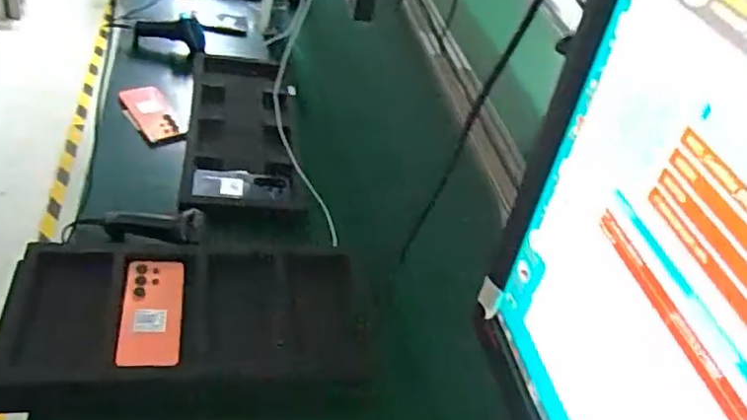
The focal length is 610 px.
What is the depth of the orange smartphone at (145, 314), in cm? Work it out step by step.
Edge pixels: (153, 260), (145, 368)
Real size across the view: about 14.5 cm
Size in the image = sqrt((153 - 145)^2 + (368 - 260)^2) = 108 px
Depth = focal length * real size / size in the image = 610 * 14.5 / 108 = 81.9 cm
